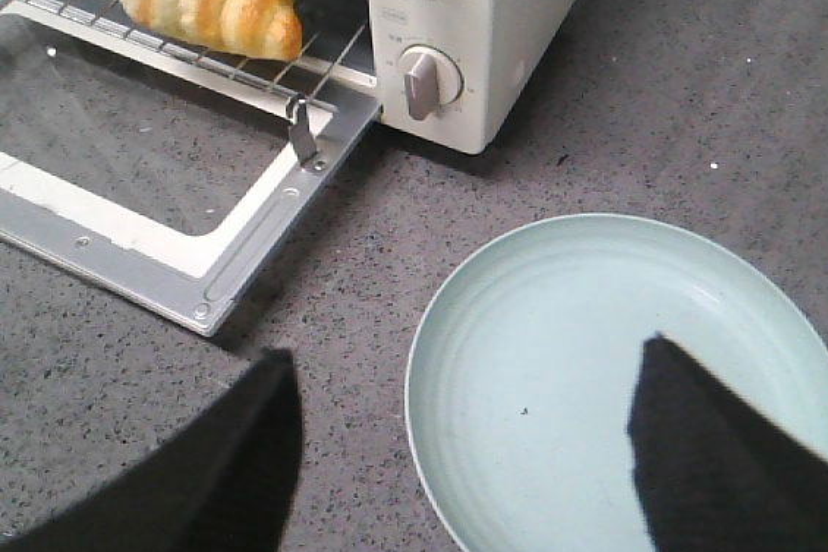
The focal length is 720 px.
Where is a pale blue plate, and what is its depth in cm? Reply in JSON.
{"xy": [525, 353], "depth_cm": 35.3}
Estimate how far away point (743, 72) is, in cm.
50.2
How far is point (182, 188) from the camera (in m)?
0.42
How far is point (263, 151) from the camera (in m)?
0.44
